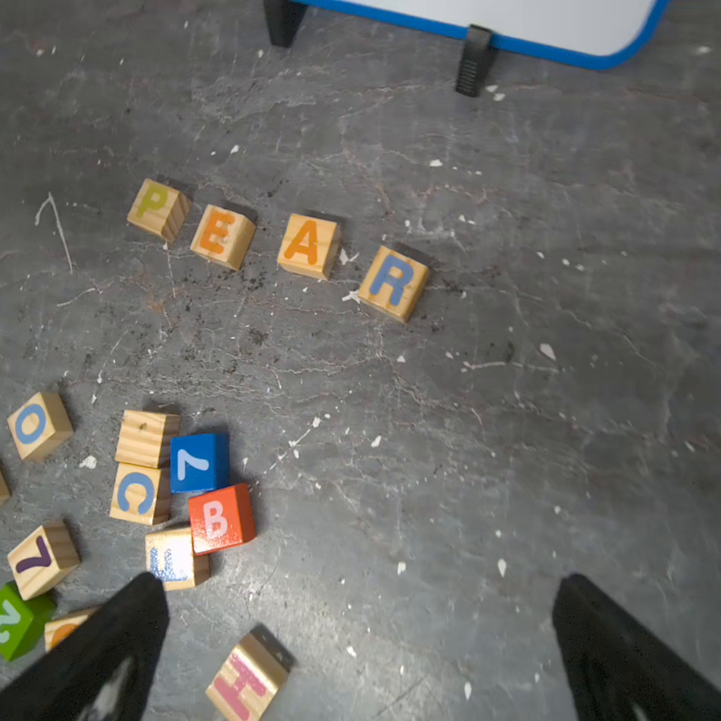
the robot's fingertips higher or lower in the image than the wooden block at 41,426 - Lower.
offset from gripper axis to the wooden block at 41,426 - Left by 20.8 centimetres, then down by 6.1 centimetres.
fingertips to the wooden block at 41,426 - 26.2 centimetres.
